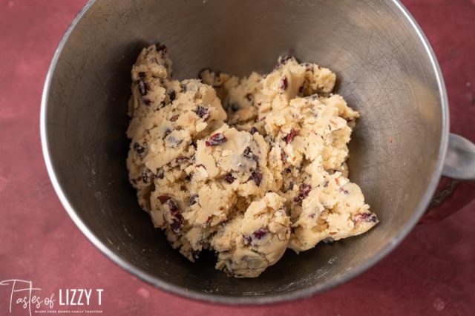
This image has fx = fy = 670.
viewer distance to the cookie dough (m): 0.38
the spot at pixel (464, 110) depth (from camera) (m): 0.46
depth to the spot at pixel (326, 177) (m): 0.38
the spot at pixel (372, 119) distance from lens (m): 0.40
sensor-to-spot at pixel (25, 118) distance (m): 0.47
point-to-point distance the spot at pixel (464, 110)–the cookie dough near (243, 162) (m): 0.18
